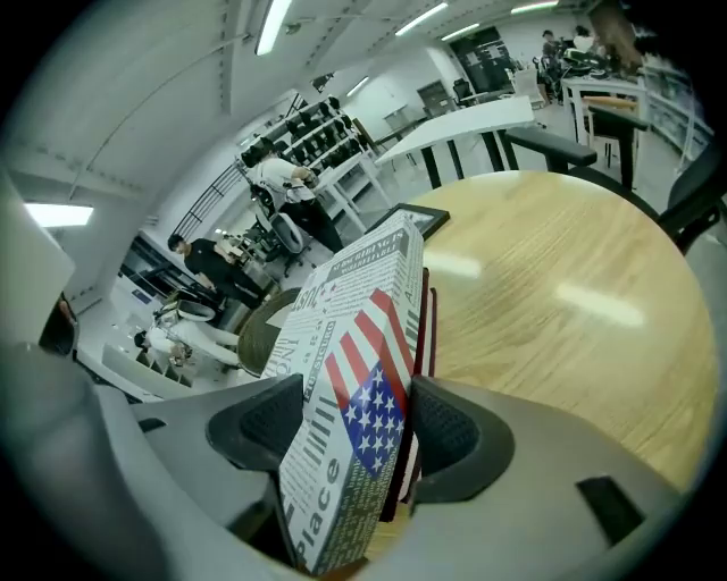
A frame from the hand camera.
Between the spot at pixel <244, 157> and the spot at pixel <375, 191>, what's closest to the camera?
The spot at pixel <244, 157>.
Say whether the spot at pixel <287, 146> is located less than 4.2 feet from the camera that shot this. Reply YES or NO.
NO.
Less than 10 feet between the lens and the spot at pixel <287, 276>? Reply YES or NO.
YES.
